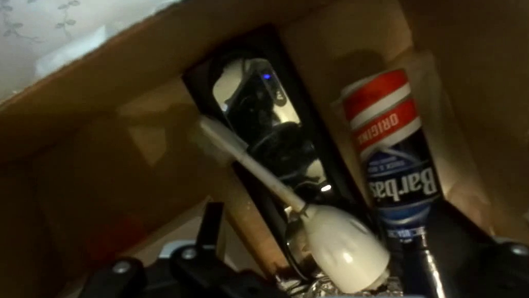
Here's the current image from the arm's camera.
What's your best estimate of how long the striped can at (x=398, y=168) is?
Around 3.4 inches
Guess how far the striped can at (x=398, y=168) is from the lens.
Around 7.3 inches
